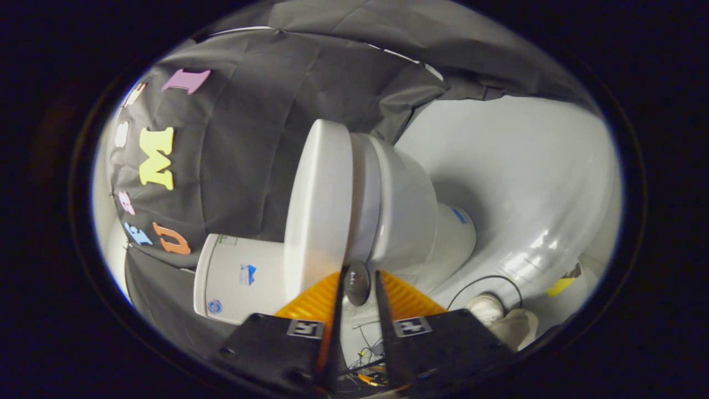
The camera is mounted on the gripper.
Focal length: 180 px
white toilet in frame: Yes
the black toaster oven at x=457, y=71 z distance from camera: Not in frame
